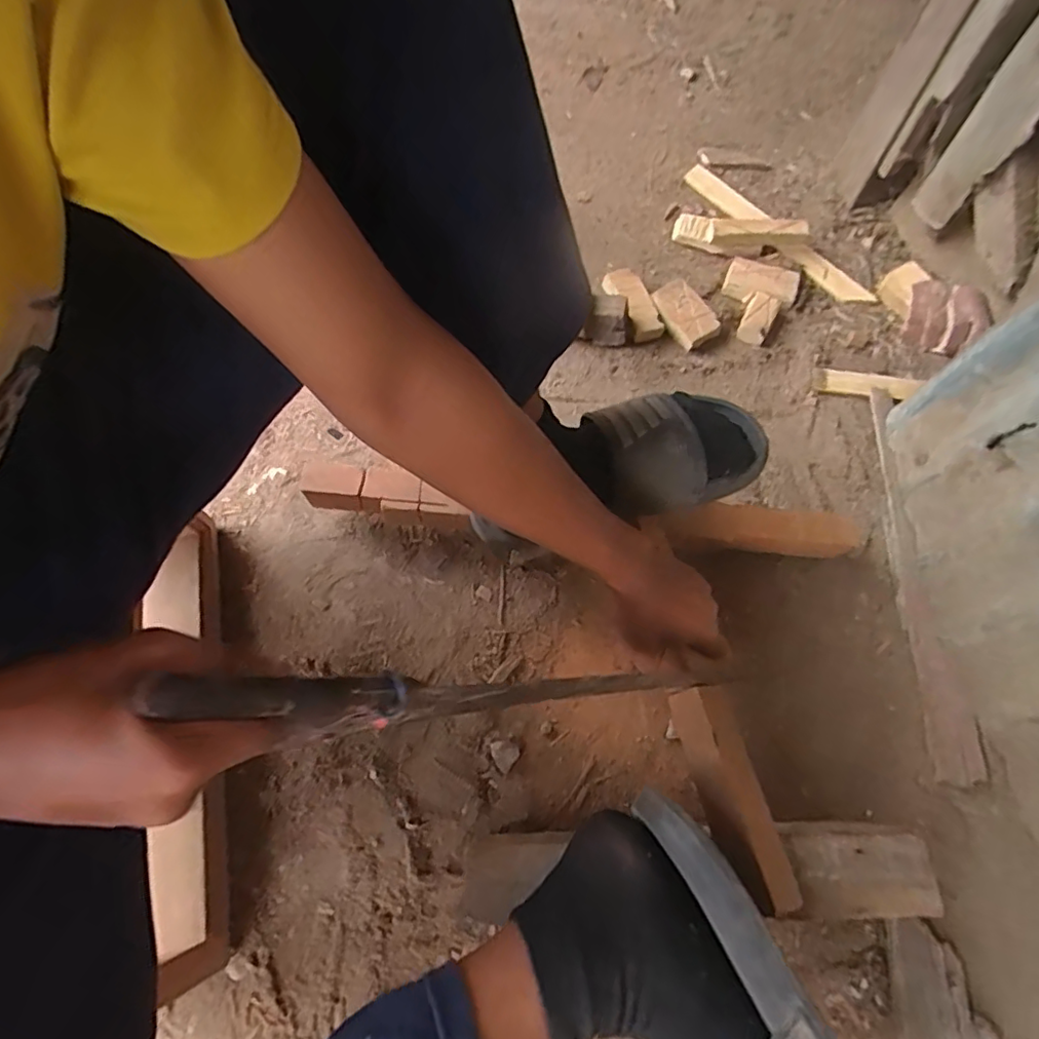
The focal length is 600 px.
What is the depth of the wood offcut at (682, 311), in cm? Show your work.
Edge pixels: (666, 283), (705, 343)
Actual span ≈ 9.5 cm
Span in pixels = √((705 − 666)² + (343 − 283)²) = 72 px
Distance from the camera = focal length × actual span ÷ span in pixels = 600 × 9.5 ÷ 72 = 79.2 cm
